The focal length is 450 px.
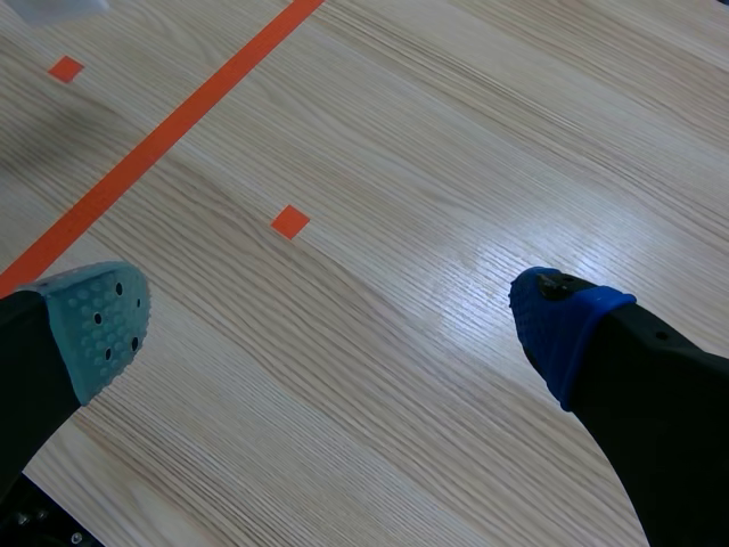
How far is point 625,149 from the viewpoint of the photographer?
13.39 inches

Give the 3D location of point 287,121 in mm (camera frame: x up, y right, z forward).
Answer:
(112, -62, 332)

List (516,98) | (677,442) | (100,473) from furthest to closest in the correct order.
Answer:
1. (516,98)
2. (100,473)
3. (677,442)

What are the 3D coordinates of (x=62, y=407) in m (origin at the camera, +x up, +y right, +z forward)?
(-0.027, -0.061, 0.086)

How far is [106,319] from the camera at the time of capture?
9.4 centimetres

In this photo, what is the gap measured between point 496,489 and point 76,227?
1.025ft

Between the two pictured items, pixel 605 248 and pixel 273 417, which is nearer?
pixel 273 417

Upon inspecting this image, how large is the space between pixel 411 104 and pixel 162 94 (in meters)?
0.19

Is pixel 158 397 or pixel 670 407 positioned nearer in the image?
pixel 670 407

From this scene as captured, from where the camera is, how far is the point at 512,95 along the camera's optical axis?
1.153ft

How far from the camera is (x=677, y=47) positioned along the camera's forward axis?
1.242 ft

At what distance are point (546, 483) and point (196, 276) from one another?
0.816 ft

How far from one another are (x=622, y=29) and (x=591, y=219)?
0.639 feet

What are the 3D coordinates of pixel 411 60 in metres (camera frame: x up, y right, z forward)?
(0.169, 0.033, 0.357)

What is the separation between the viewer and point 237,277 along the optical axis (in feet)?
0.95

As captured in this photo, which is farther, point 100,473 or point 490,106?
point 490,106

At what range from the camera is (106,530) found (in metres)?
0.24

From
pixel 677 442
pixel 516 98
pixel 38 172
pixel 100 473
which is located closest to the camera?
pixel 677 442

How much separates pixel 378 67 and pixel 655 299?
266 mm

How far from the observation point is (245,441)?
0.843 ft

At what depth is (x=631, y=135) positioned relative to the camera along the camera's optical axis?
0.34 m

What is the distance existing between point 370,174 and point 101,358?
24.9cm

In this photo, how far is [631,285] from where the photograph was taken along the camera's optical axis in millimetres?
303
